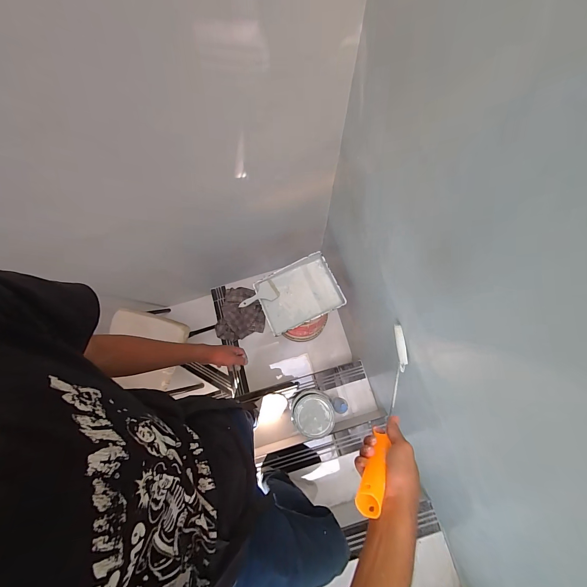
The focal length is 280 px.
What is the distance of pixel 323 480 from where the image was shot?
1.24 meters

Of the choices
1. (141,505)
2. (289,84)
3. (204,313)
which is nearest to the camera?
(141,505)

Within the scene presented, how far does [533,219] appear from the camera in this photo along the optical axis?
2.338ft

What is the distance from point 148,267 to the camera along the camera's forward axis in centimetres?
145.5

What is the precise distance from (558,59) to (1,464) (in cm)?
88.8

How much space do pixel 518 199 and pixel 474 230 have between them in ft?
0.37

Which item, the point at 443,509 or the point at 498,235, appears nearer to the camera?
the point at 498,235

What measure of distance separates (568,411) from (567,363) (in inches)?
5.73

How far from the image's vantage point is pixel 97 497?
217 millimetres

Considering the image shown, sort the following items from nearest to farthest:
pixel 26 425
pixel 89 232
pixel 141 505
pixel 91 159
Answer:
pixel 26 425 < pixel 141 505 < pixel 91 159 < pixel 89 232

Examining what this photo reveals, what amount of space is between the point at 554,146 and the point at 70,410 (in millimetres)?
945

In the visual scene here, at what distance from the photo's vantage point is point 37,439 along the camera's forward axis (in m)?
0.20

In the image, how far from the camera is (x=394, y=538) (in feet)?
0.98

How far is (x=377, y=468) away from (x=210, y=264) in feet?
4.20

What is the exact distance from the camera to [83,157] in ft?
3.49

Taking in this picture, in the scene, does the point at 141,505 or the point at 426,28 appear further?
the point at 426,28

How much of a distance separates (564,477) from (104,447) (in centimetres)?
121.0

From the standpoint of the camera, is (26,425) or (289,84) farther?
(289,84)

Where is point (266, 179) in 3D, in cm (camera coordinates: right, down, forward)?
(-9.5, -40.5, 99.7)

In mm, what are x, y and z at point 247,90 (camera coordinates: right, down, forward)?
(-116, -514, 709)

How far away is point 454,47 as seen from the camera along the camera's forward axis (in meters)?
0.54

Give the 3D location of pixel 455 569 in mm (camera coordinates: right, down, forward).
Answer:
(545, 925, 939)

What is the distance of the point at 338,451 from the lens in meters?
1.24
